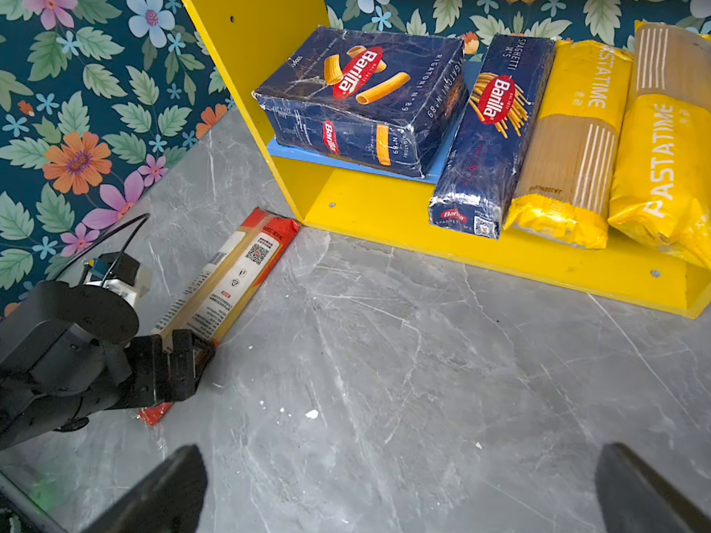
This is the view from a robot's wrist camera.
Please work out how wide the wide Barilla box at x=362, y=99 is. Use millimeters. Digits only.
219
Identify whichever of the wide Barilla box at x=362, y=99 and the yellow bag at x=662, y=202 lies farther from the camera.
wide Barilla box
